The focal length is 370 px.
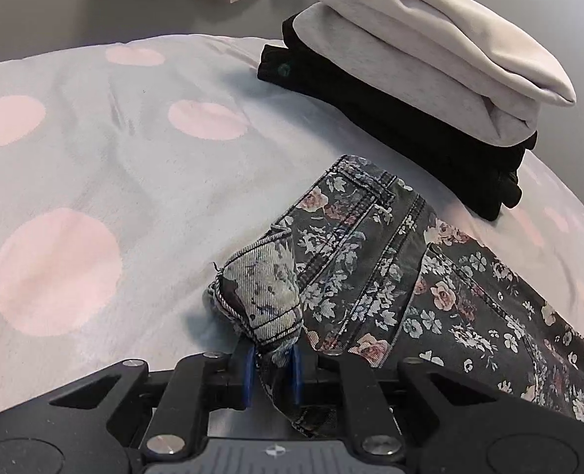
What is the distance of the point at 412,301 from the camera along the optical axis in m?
0.189

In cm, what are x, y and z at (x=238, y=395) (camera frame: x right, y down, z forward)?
(-1.4, 4.3, 9.1)

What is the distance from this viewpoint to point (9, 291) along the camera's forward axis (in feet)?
0.427

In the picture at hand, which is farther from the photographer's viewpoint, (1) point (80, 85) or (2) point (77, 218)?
(1) point (80, 85)

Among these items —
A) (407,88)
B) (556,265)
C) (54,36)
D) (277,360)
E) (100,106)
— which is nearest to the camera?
(277,360)

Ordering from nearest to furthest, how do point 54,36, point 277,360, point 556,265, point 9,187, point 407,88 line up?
point 277,360
point 9,187
point 407,88
point 556,265
point 54,36

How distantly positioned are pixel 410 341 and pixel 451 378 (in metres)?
0.089

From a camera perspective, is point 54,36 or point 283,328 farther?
point 54,36

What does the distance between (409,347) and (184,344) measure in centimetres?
10.8

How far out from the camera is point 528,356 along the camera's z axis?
205 millimetres

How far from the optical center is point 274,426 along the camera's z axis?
139 mm

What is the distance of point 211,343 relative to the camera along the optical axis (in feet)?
0.521

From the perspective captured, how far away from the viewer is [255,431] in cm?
13.5

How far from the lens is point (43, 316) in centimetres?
13.1

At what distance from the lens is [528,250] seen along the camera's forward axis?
1.216 feet

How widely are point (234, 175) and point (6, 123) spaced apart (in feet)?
0.603

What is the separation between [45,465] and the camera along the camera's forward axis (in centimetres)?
4.3

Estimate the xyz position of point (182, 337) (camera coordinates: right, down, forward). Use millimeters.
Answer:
(-50, 46, 156)

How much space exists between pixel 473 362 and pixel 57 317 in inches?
8.34

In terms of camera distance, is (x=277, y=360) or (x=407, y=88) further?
(x=407, y=88)

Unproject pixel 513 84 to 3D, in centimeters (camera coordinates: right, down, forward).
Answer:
(18.5, -12.7, 24.2)

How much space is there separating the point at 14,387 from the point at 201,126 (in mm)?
235

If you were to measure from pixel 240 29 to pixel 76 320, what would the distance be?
62.96 inches
